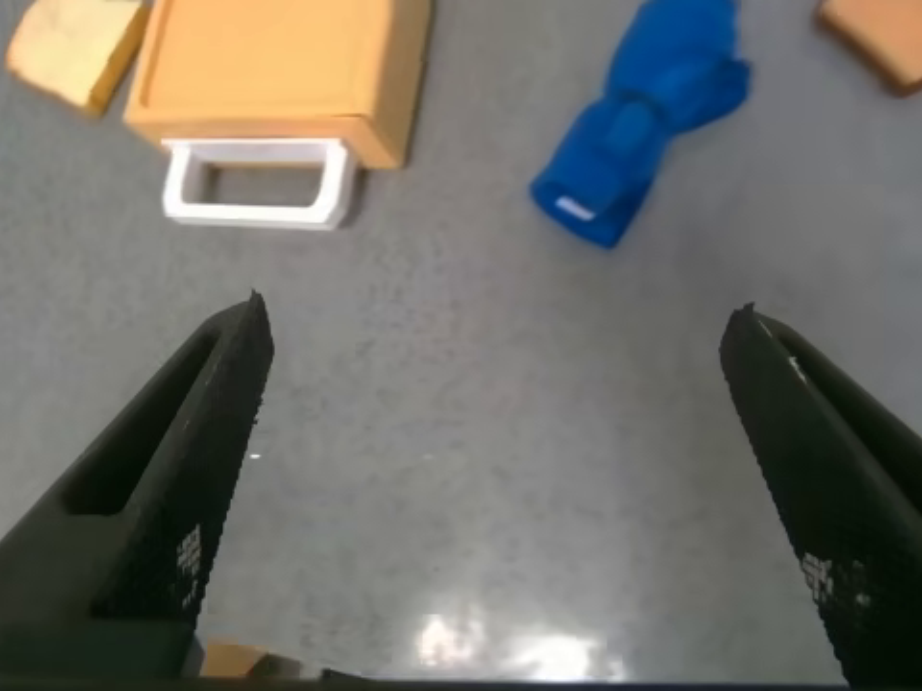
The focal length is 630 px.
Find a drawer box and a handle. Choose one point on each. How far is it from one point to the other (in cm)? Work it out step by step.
Drawer box: pixel (258, 68), depth ≈ 42.9 cm
Handle: pixel (194, 152), depth ≈ 46.7 cm
Difference across the image ≈ 7.5 cm
Depth difference = 46.7 - 42.9 = 3.8 cm
Straight-line distance = √(difference across the image² + depth difference²) = √(7.5² + 3.8²) = 8.4 cm
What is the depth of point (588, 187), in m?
0.374
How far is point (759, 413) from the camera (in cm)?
10.9
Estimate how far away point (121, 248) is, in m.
0.524
